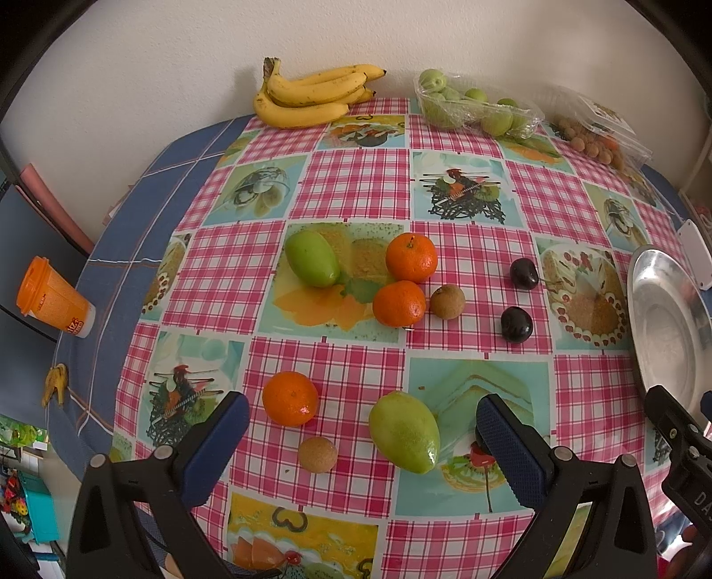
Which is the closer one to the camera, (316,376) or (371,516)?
(371,516)

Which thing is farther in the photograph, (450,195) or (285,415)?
(450,195)

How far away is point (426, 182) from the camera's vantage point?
10.43 inches

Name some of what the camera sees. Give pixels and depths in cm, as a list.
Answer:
- green mango (404,431): 14.1 cm

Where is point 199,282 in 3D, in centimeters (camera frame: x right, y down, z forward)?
(-16.6, -3.2, 24.5)

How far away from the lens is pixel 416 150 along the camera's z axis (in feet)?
0.946

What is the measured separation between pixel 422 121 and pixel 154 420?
1.647 feet

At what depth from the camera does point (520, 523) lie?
0.416ft

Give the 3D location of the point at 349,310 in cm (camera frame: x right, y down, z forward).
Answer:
(-0.9, -0.2, 21.3)

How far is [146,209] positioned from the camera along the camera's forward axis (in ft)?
1.091

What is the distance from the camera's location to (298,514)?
0.495 ft

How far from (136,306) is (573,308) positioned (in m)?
0.461

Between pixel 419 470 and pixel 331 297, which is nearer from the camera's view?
pixel 419 470

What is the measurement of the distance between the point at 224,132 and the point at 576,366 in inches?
25.09

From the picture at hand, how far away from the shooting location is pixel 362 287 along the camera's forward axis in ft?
0.723

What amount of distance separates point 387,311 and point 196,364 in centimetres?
17.0

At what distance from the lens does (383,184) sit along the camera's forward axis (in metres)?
0.268

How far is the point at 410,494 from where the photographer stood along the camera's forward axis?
151 mm
